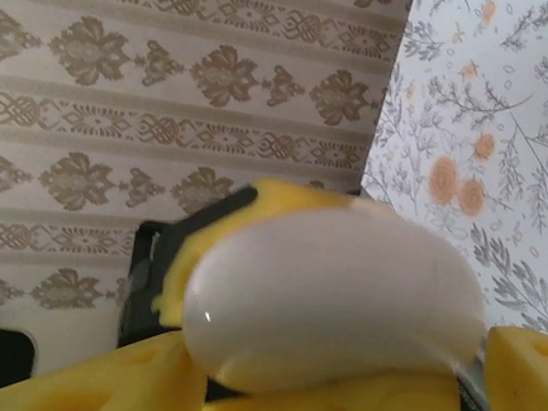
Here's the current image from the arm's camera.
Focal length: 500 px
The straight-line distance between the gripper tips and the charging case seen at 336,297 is 3 cm.
